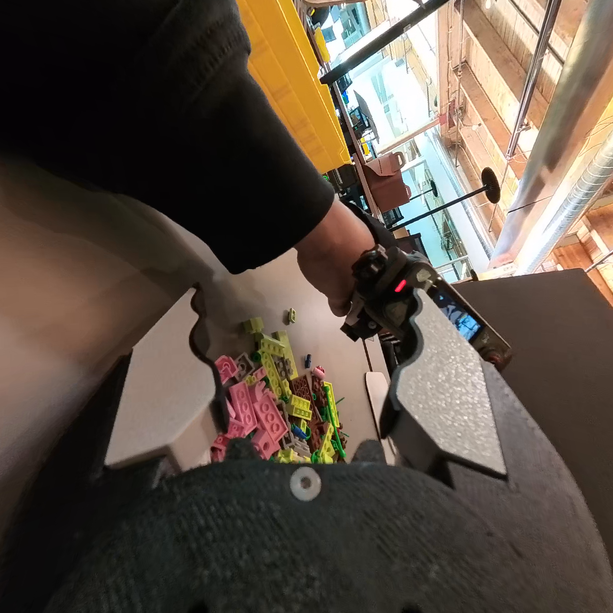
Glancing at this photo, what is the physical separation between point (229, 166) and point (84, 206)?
78 mm

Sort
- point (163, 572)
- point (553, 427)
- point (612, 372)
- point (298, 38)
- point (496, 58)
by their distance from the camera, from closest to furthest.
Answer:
point (163, 572) < point (553, 427) < point (612, 372) < point (298, 38) < point (496, 58)

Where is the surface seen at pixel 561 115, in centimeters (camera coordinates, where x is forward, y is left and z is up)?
(257.9, -255.3, 191.6)

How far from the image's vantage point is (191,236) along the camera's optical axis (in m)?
0.189

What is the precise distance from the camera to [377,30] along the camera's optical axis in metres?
4.097

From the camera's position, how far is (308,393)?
0.257 meters

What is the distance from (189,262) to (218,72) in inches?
4.36

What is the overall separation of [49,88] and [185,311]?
0.285 feet

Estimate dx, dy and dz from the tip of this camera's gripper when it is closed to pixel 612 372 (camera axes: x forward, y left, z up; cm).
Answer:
(22.6, -45.1, -11.2)

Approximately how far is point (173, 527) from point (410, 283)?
14.0cm

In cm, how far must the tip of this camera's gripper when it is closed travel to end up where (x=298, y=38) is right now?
49.4

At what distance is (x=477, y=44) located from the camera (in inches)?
175.78

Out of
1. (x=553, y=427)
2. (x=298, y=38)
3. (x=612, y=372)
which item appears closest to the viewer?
(x=553, y=427)

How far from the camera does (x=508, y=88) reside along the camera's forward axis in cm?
406.3

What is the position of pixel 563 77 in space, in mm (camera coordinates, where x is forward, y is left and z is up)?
(2308, -2308, 2059)

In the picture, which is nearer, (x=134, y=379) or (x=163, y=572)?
(x=163, y=572)

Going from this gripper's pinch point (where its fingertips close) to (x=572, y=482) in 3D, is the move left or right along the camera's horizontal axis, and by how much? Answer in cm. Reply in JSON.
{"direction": "right", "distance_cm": 5.6}

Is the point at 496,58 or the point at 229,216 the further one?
the point at 496,58

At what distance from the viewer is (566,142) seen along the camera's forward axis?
282.8cm

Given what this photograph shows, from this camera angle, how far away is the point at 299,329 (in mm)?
296

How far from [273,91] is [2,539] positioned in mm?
403

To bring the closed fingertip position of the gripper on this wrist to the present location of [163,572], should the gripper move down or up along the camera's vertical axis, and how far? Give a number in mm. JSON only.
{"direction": "down", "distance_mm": 55}

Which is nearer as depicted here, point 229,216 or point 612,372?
point 229,216

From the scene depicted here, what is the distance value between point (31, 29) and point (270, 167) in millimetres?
83

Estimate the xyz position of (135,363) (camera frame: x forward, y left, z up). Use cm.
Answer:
(8.1, 5.4, -1.8)

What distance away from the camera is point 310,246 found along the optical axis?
0.170m

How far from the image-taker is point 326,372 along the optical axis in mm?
322
